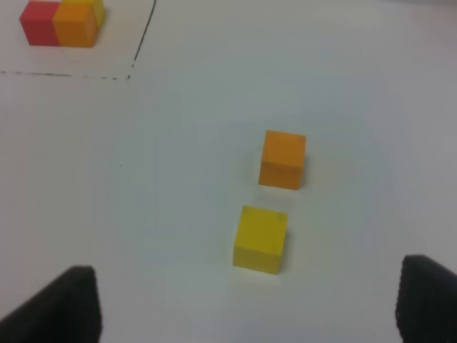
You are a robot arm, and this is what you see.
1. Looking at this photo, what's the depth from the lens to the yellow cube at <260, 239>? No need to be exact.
Close to 36cm.
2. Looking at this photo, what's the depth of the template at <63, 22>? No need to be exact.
Close to 56cm.
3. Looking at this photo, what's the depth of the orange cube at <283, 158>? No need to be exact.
Close to 42cm.
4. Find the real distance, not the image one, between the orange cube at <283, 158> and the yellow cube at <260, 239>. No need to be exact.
My estimate is 9cm.
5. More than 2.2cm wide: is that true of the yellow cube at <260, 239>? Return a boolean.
True
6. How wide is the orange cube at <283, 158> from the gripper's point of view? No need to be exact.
4cm, roughly.
